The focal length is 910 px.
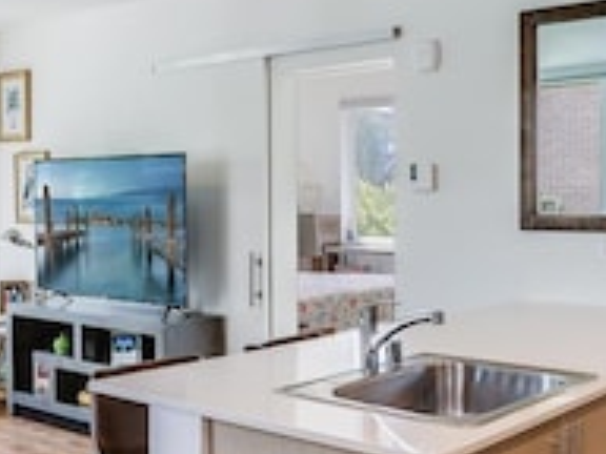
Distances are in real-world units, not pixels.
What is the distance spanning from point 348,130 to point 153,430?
193 inches

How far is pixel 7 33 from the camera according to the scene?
21.2 ft

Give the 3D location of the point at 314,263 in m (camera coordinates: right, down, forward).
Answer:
(0.11, 0.26, 6.63)

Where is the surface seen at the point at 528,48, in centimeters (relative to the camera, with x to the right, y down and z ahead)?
(91, -71, 353)

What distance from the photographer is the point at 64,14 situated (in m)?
5.94

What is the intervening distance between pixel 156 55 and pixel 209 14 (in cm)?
50

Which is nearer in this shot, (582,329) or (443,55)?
(582,329)

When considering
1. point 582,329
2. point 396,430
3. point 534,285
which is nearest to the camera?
point 396,430

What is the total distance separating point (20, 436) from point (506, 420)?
3.93 metres

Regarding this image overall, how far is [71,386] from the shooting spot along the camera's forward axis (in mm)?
5306

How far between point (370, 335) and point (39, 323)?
12.3ft

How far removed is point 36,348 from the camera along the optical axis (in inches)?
222

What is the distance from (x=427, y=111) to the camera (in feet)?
13.0

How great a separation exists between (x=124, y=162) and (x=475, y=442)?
12.7ft

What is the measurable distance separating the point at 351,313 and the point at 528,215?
4.59ft

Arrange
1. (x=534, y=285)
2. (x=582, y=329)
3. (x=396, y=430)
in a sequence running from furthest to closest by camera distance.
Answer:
1. (x=534, y=285)
2. (x=582, y=329)
3. (x=396, y=430)

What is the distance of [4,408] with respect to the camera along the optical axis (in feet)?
18.9

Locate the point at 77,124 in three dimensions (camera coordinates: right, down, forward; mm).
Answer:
(-1385, -650, 5928)

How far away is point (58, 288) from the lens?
5.55 m

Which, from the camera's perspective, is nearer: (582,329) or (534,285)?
(582,329)

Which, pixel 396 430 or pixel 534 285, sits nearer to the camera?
pixel 396 430

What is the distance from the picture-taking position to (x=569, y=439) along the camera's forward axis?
1883 mm

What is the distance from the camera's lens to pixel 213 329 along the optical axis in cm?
503
